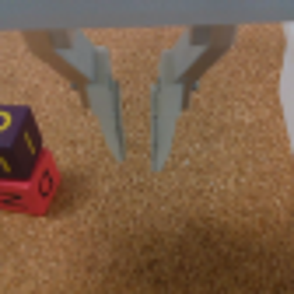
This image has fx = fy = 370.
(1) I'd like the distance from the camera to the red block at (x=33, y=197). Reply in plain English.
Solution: About 24.3cm.
